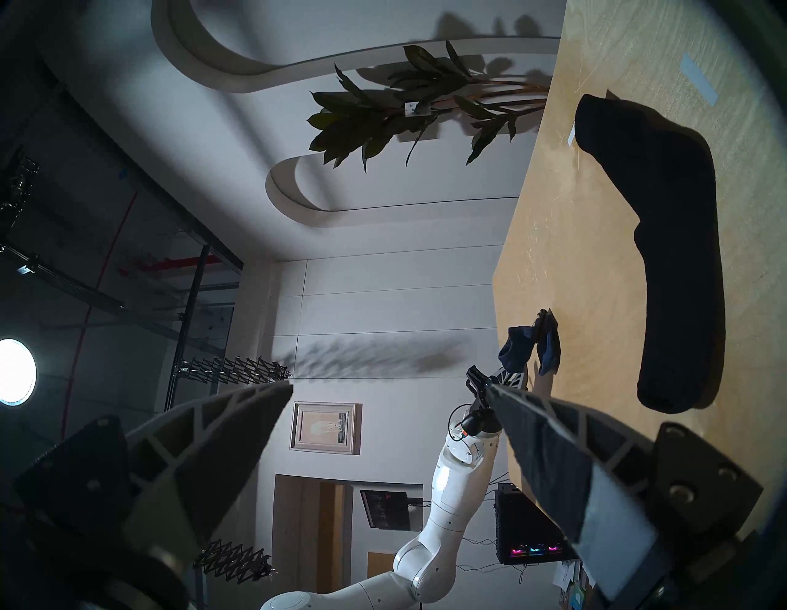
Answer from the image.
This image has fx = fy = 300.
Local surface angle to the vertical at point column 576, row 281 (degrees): 90
